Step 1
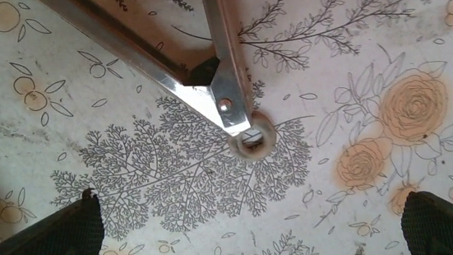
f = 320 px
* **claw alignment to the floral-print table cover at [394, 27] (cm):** 6.9 to the right / 3.5 up
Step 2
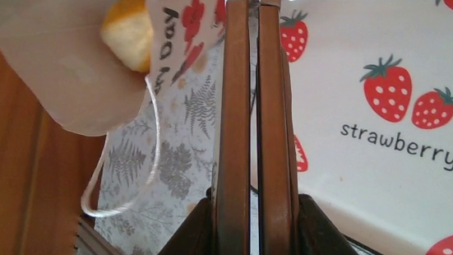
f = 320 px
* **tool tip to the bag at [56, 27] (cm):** 37.0
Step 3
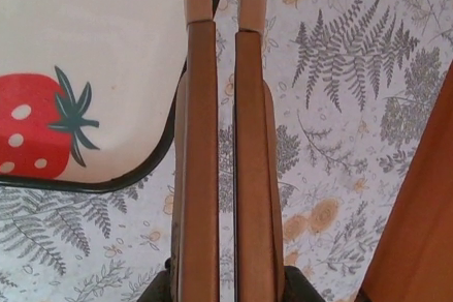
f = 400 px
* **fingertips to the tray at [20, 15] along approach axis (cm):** 13.4
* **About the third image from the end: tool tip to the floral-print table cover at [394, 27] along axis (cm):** 8.5
